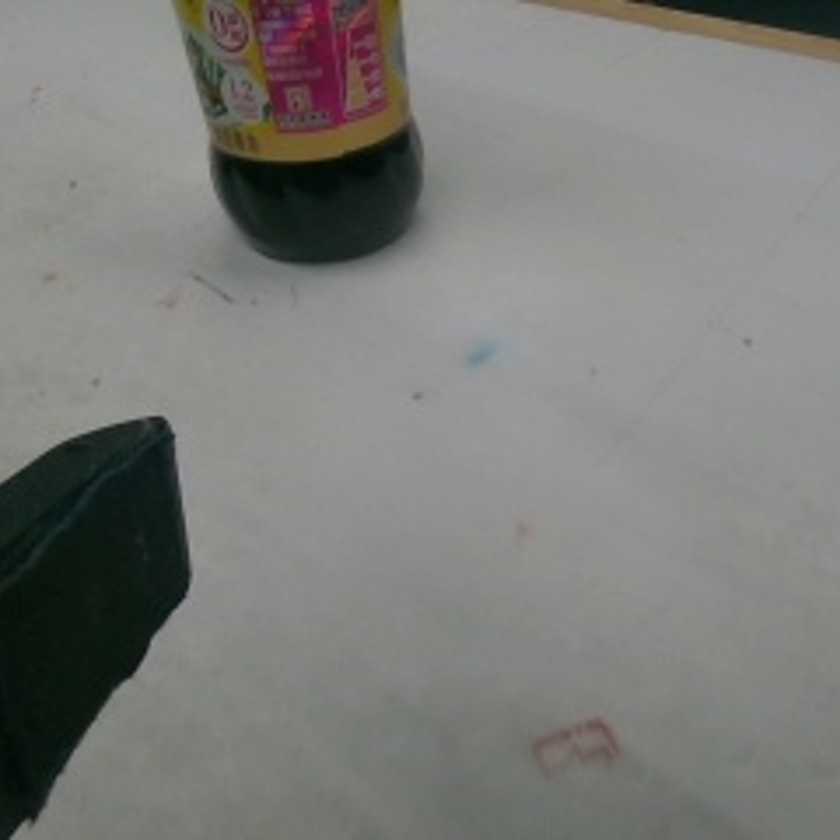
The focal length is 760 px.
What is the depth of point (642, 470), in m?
0.173
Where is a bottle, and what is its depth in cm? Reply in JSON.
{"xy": [295, 61], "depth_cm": 19.3}
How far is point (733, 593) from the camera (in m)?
0.150
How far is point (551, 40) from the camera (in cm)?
38.4
